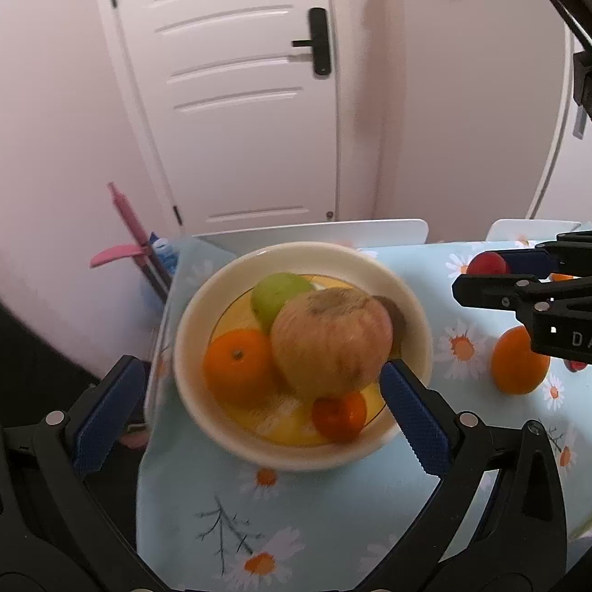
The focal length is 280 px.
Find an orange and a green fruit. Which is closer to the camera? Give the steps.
Orange: pixel (238, 366), depth: about 17.5 cm
Green fruit: pixel (274, 290), depth: about 20.6 cm
Comparison: 17.5 < 20.6
Closer: orange
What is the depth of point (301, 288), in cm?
21.0
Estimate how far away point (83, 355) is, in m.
0.639
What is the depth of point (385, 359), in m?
0.141
